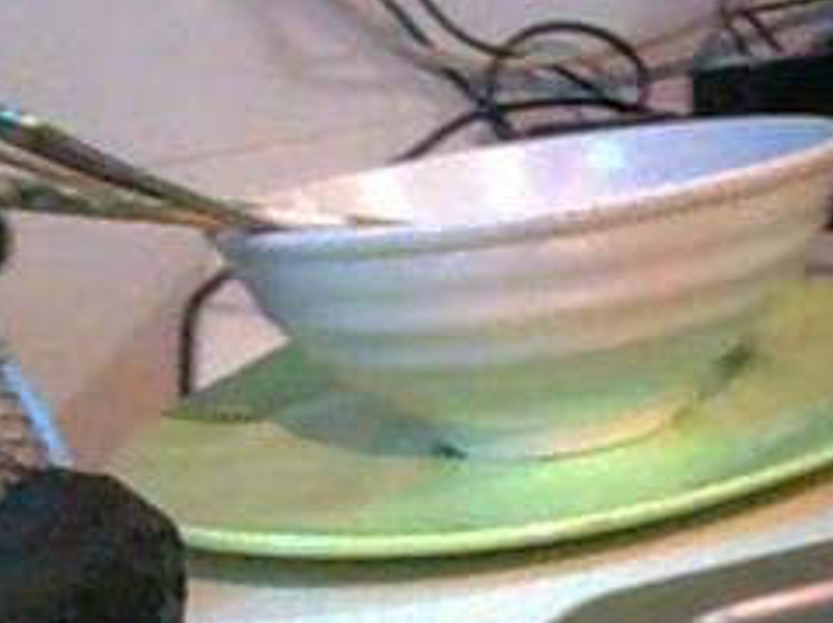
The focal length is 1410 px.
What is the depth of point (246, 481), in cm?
35.5
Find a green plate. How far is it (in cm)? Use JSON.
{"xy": [274, 467], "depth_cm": 36.6}
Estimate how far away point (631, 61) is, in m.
0.839
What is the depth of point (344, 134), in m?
0.854
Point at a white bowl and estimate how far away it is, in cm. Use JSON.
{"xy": [561, 288], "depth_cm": 28.4}
